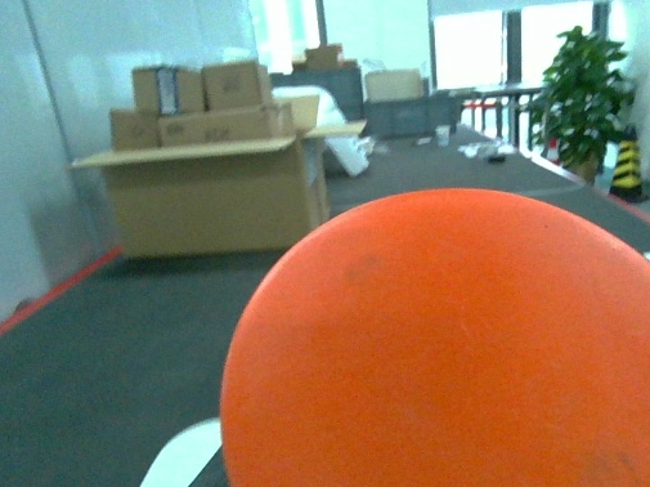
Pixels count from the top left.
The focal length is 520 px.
[request] To look directly at the orange disc, should a person facing the camera head-on turn right or left?
[reply] left
[request] If the camera swivels sideways, in which direction, left or right, is the orange disc lost before it is ever centred?
[reply] left
